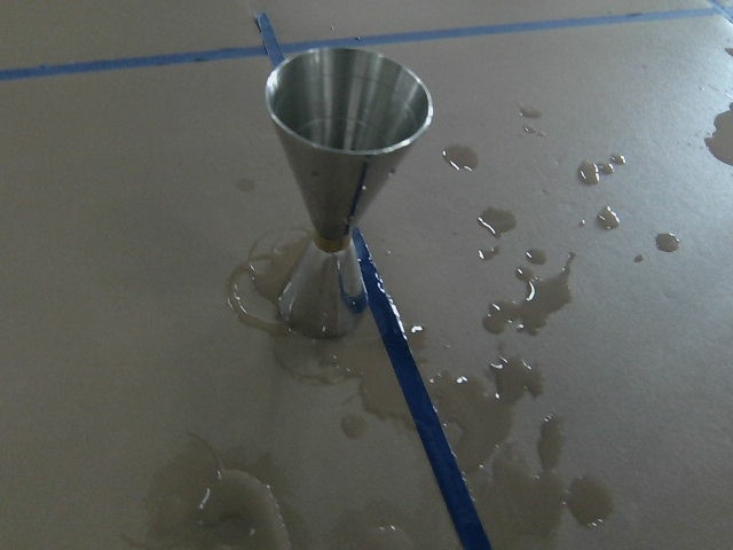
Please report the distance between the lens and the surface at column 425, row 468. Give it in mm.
213

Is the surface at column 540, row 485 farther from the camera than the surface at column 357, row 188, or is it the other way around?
surface at column 540, row 485

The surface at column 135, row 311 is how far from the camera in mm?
233

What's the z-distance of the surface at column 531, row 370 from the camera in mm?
243

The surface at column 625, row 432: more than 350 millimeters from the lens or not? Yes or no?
no

